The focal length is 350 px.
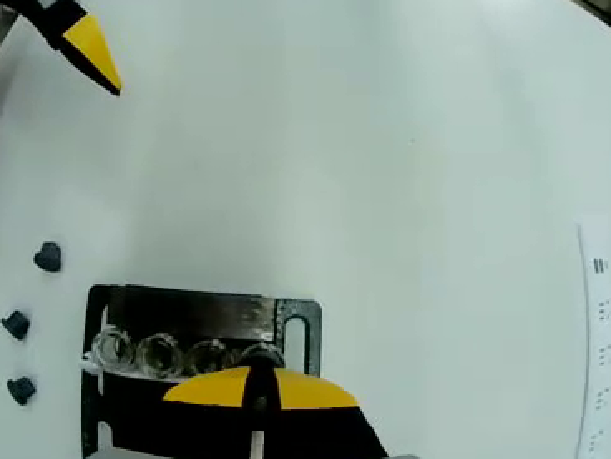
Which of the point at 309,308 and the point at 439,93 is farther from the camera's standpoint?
the point at 439,93

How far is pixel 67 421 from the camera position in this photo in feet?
0.519

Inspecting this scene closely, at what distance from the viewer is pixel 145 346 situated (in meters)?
0.138

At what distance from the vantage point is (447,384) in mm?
206

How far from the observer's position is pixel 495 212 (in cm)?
24.9

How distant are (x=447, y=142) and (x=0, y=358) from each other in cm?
36.5

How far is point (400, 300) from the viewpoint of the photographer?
21.7 centimetres

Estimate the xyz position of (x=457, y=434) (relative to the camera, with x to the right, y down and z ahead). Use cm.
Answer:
(10.9, 14.1, 19.7)

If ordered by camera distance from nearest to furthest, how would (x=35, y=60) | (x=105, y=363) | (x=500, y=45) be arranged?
(x=105, y=363), (x=35, y=60), (x=500, y=45)

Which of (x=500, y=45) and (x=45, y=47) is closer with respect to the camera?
(x=45, y=47)

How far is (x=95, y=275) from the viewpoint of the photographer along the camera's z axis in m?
0.188

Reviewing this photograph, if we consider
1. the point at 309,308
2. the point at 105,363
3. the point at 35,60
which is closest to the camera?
the point at 105,363

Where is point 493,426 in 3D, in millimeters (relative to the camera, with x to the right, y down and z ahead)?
(142, 144, 201)

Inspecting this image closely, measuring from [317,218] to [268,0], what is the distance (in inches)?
8.54

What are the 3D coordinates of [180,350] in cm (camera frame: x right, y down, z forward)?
(-5.3, 5.4, 14.2)

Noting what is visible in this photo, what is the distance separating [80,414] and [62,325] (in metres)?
0.059

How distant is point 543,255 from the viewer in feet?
0.809

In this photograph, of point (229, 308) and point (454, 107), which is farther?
point (454, 107)

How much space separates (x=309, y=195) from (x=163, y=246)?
9.8cm

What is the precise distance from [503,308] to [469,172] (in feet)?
0.351

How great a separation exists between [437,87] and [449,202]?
4.25 inches

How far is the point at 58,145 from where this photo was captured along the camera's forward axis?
207 mm

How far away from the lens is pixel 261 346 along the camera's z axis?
0.492 ft
